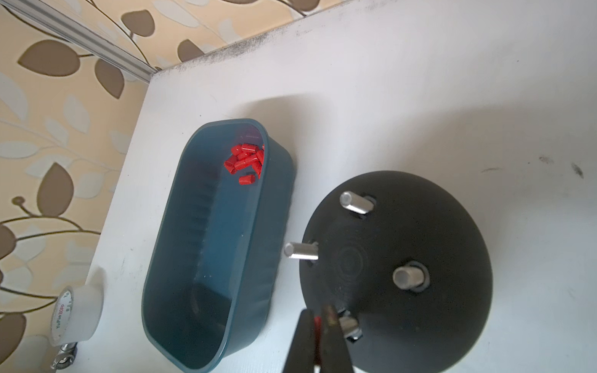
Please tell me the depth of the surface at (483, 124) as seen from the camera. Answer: 209 millimetres
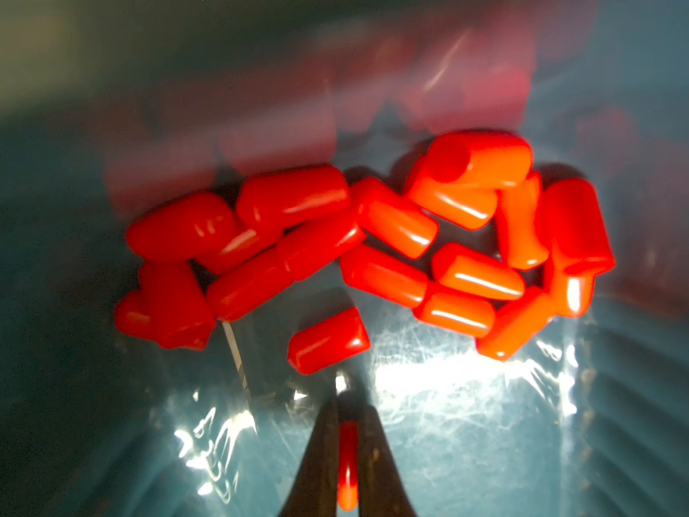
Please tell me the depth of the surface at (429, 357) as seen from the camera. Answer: 93 millimetres
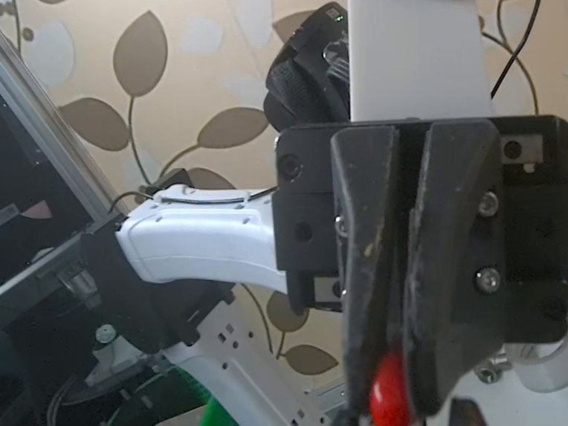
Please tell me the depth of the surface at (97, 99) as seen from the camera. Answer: 802 millimetres
